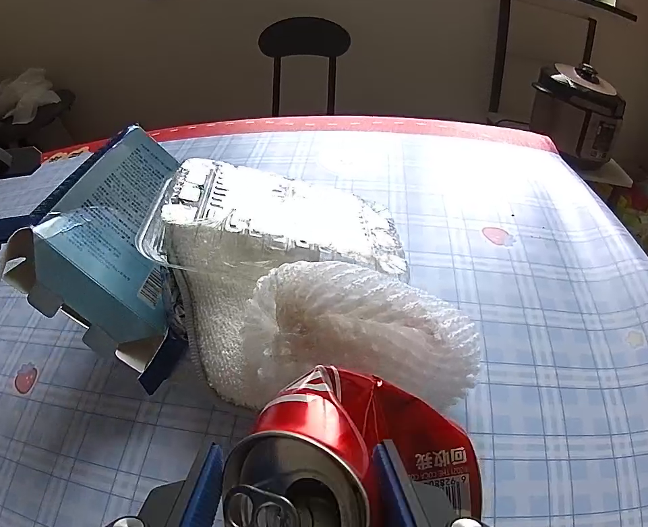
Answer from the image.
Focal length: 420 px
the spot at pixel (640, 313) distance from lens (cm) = 25.3
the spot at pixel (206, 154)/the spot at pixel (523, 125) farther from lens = spot at pixel (523, 125)
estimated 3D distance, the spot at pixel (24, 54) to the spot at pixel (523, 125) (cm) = 164.7
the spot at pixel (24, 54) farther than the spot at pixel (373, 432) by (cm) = 87.9
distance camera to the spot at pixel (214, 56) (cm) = 114.5
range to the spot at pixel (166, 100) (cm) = 122.4
